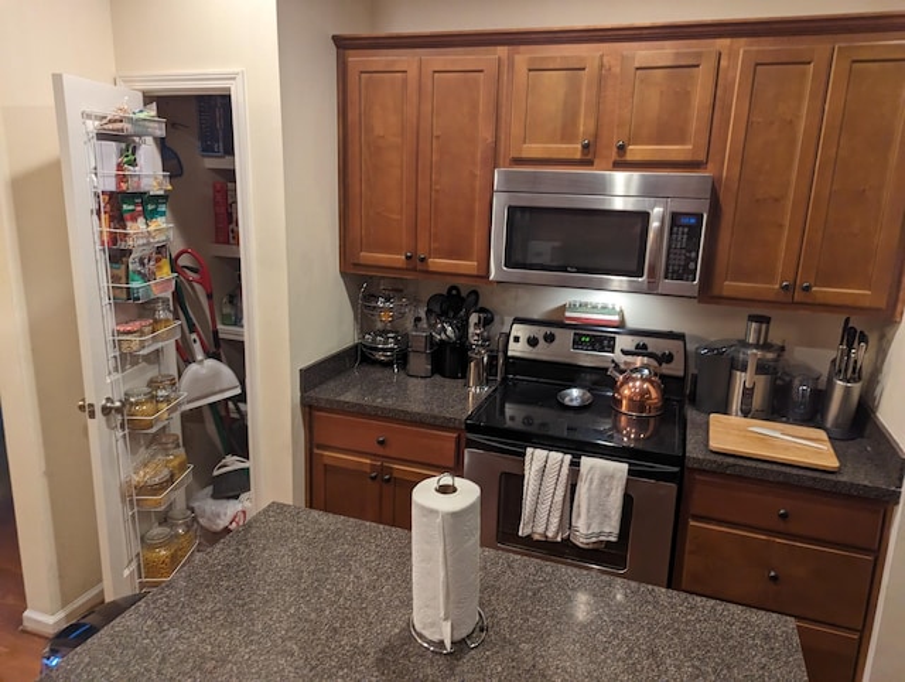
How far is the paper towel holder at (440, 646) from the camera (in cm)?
116.1
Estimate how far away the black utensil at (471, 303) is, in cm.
297.3
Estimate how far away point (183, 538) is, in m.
2.63
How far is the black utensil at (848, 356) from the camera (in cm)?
226.0
